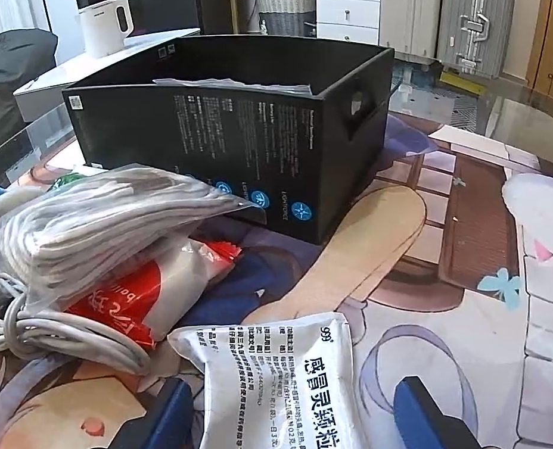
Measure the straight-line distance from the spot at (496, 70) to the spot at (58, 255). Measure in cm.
approx. 193.6 centimetres
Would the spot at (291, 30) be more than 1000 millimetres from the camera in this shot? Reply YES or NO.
YES
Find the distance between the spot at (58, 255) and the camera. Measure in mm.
approx. 103 millimetres
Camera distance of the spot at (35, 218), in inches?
approx. 4.7 inches
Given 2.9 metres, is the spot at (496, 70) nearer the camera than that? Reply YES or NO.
YES
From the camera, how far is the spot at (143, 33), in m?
approx. 2.260 metres
